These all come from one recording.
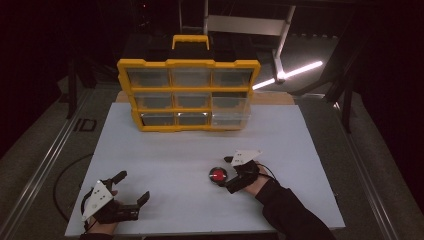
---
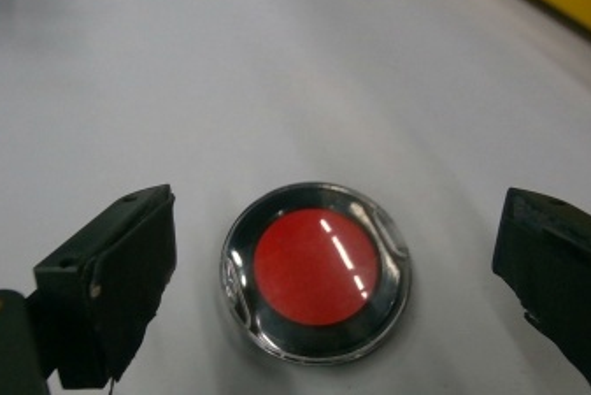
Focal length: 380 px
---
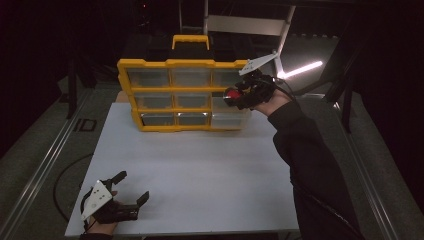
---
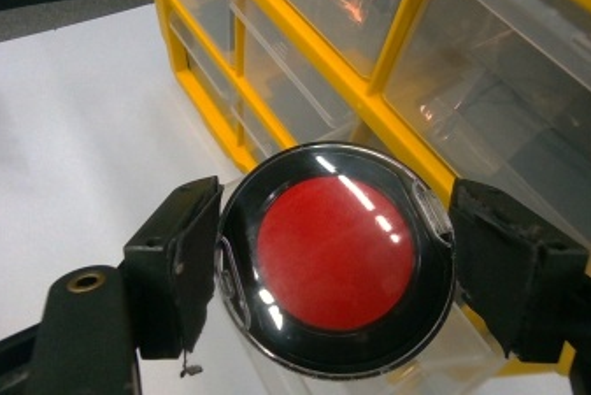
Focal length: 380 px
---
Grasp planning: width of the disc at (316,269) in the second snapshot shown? approx. 0.060 meters
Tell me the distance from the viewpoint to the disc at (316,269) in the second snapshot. approx. 0.122 meters
